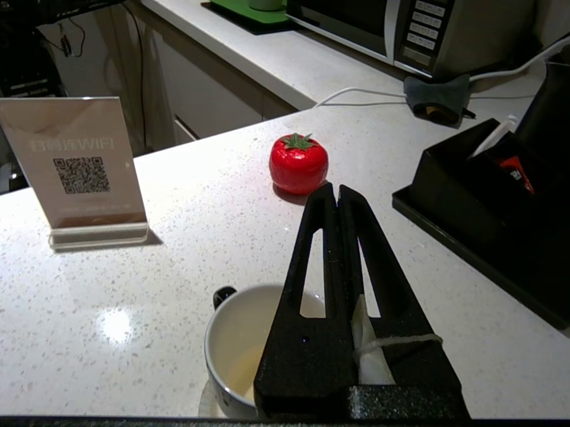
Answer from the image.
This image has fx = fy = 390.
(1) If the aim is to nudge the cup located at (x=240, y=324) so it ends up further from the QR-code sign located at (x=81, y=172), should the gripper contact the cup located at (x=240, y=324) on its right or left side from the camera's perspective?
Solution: Left
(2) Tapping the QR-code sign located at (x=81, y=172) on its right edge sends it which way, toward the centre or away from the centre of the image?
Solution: Away from the centre
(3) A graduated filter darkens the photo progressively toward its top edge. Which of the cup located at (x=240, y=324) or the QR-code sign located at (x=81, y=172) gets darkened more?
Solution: The QR-code sign
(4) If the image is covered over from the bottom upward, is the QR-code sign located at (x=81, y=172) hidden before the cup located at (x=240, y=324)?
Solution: No
